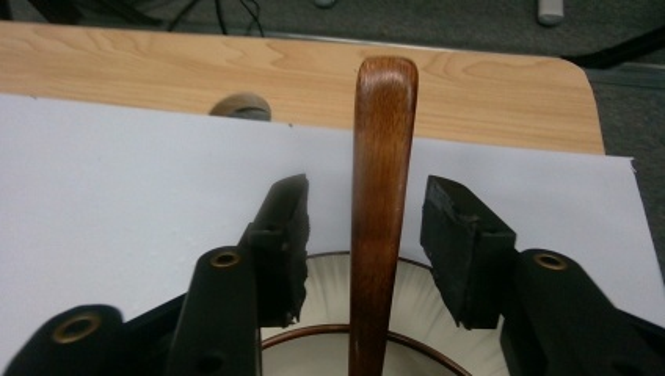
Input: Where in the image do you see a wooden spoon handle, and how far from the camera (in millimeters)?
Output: 380,195, 69 mm
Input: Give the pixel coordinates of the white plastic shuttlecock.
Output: White plastic shuttlecock not found.
